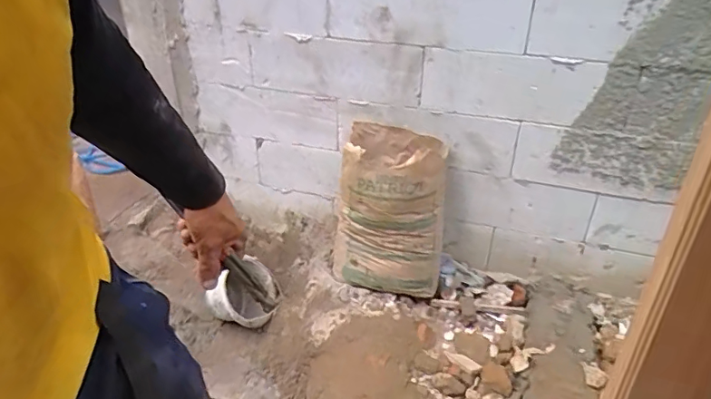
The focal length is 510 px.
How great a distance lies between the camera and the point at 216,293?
1.709 m

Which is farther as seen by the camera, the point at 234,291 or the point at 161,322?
the point at 234,291

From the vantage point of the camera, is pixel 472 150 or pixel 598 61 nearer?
pixel 598 61

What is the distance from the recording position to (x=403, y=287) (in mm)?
1751

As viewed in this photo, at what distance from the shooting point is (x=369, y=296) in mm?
1748

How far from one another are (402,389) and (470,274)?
0.538 metres

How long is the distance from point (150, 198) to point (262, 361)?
3.260 feet

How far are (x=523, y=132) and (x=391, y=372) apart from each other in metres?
0.836

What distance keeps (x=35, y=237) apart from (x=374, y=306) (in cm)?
152.9

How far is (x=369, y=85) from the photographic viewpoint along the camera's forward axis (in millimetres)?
1615

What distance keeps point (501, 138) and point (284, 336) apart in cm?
96.9

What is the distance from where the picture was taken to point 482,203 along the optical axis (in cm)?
172.2

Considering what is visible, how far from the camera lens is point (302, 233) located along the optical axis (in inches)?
78.30

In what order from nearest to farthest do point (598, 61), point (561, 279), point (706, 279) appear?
point (706, 279) < point (598, 61) < point (561, 279)

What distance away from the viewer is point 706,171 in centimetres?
50.7

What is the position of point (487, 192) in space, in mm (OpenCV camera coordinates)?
(440, -23, 1699)

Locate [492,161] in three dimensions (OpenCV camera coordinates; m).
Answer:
(0.442, -0.121, 1.639)

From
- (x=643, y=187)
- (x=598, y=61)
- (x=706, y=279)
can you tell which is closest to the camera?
(x=706, y=279)

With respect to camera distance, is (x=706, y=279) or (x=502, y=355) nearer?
(x=706, y=279)

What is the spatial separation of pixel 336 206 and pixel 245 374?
66.0 centimetres

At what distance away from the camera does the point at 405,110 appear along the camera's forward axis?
1627mm

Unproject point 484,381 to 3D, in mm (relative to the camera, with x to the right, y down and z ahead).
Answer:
(391, 550, 1540)

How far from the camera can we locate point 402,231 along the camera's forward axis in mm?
1635
